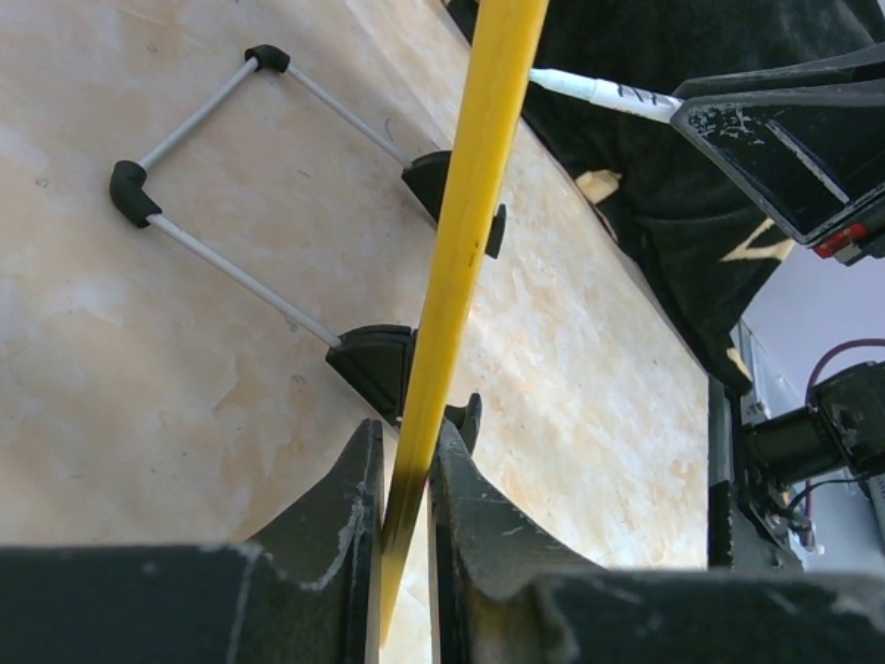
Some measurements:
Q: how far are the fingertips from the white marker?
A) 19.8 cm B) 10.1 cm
A

